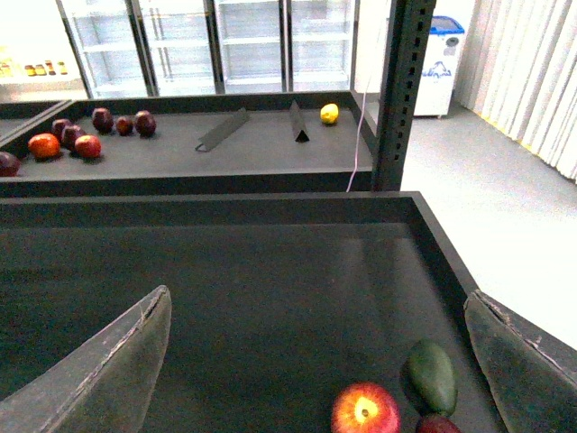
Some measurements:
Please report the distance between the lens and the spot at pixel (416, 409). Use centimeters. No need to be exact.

46 cm.

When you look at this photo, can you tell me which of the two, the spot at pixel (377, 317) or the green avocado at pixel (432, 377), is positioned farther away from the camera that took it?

The spot at pixel (377, 317).

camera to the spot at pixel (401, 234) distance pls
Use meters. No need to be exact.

0.79 m.

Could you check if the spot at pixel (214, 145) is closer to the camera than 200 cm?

Yes.

